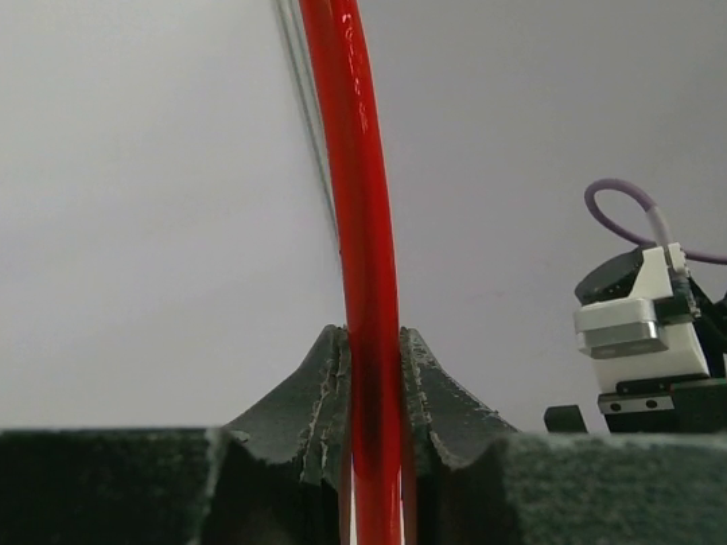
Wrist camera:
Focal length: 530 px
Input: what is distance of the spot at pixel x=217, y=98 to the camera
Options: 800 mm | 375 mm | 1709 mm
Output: 800 mm
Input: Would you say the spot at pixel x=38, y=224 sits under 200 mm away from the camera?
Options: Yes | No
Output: No
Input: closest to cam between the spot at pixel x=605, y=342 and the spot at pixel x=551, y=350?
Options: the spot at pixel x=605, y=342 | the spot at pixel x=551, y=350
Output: the spot at pixel x=605, y=342
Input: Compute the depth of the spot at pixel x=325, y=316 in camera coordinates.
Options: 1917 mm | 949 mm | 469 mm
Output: 949 mm
